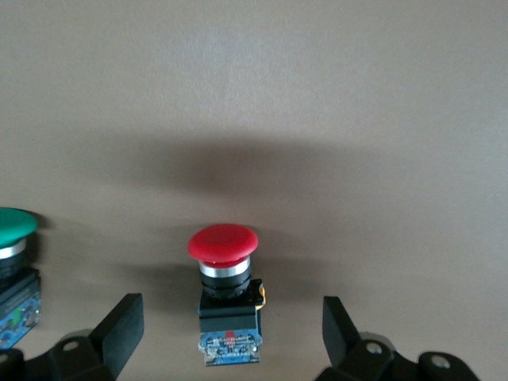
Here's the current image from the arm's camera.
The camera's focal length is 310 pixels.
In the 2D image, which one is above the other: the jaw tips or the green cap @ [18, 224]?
the green cap @ [18, 224]

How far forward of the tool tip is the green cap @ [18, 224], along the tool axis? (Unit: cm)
0.8cm

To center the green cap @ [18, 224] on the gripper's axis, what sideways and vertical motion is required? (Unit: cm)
11.8cm to the left, then 4.2cm up

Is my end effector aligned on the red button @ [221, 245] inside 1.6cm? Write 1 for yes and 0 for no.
0

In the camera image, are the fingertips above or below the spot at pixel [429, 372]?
above

